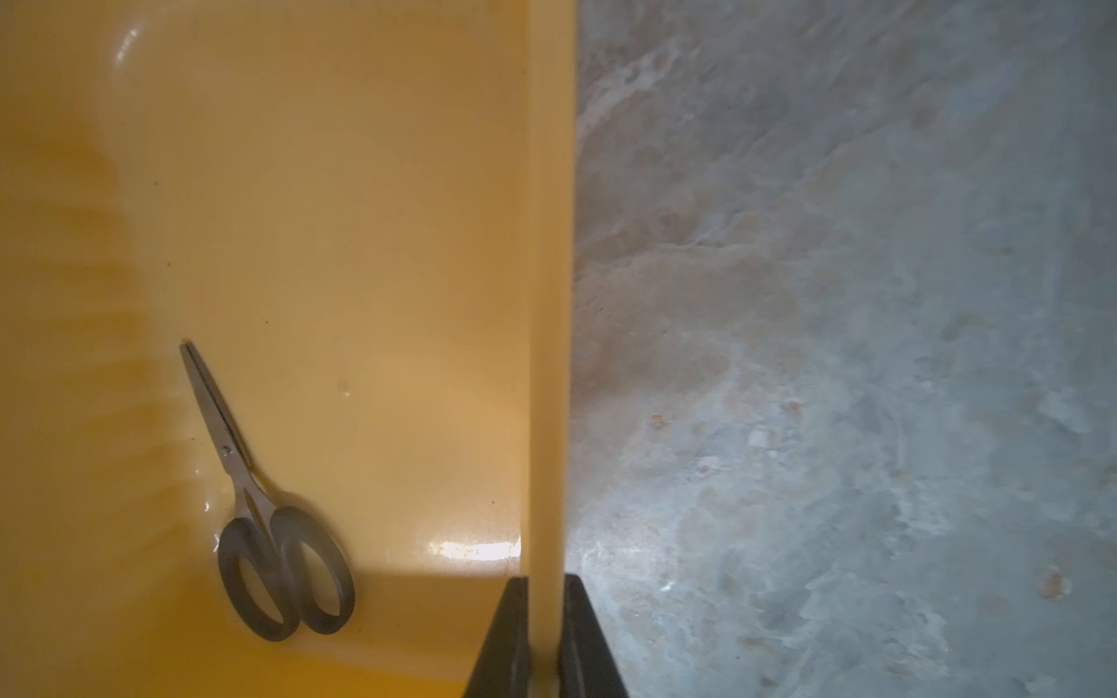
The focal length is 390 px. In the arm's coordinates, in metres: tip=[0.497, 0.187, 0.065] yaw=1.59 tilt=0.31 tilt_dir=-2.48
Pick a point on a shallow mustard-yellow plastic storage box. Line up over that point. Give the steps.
Shallow mustard-yellow plastic storage box: at (284, 178)
Going straight down, the gripper lands at: (568, 493)
Error right in the image ≈ -0.091 m
Error up in the image ≈ 0.098 m
Image right, in the arm's axes = (cos(yaw), sin(yaw)) = (cos(1.59), sin(1.59)) = (-0.019, 1.000)
Image up, in the arm's axes = (-sin(yaw), cos(yaw)) = (-1.000, -0.019)
Move = error right * image right + error up * image up = -0.091 * (-0.019, 1.000) + 0.098 * (-1.000, -0.019) = (-0.096, -0.093) m
New position = tip + move = (0.497, 0.187) + (-0.096, -0.093) = (0.401, 0.094) m
Length of the move = sqrt((-0.096)^2 + (-0.093)^2) = 0.134 m
Lined up before the move (within 0.02 m)? 0.134 >= 0.02, so no
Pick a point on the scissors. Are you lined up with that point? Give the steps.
Scissors: at (265, 531)
Going straight down, the gripper lands at: (568, 493)
Error right in the image ≈ -0.121 m
Error up in the image ≈ -0.025 m
Image right, in the arm's axes = (cos(yaw), sin(yaw)) = (cos(1.59), sin(1.59)) = (-0.019, 1.000)
Image up, in the arm's axes = (-sin(yaw), cos(yaw)) = (-1.000, -0.019)
Move = error right * image right + error up * image up = -0.121 * (-0.019, 1.000) + (-0.025) * (-1.000, -0.019) = (0.027, -0.121) m
New position = tip + move = (0.497, 0.187) + (0.027, -0.121) = (0.524, 0.066) m
Length of the move = sqrt(0.027^2 + (-0.121)^2) = 0.124 m
Lined up (within 0.02 m)? 0.124 >= 0.02, so no
